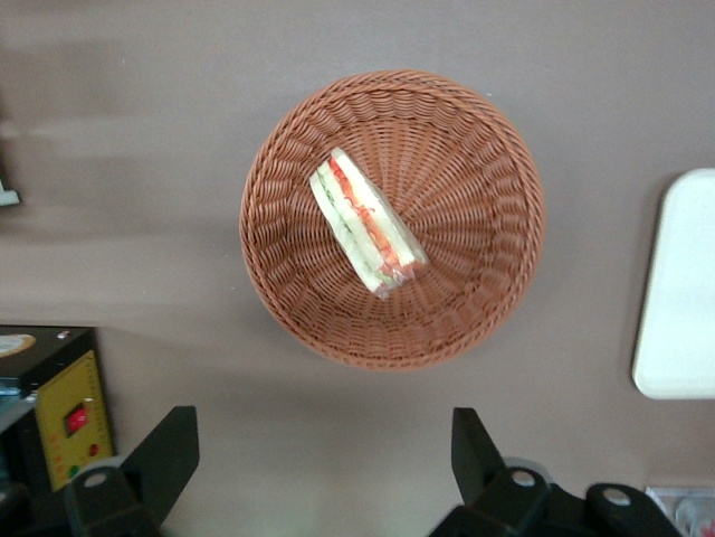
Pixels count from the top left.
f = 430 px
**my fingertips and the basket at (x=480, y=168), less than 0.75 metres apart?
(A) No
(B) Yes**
(B) Yes

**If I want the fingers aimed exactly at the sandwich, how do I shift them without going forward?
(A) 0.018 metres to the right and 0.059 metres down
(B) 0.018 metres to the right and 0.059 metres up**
(B) 0.018 metres to the right and 0.059 metres up

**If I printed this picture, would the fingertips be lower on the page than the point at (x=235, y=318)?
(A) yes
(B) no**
(A) yes

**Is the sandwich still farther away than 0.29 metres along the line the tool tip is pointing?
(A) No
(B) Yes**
(A) No

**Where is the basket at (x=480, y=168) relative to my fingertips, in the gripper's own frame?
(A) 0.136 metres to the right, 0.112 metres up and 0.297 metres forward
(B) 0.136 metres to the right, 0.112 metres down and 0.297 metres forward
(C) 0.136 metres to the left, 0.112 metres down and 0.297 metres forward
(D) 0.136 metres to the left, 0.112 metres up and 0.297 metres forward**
(A) 0.136 metres to the right, 0.112 metres up and 0.297 metres forward

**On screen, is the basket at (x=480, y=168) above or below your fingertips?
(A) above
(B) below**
(A) above

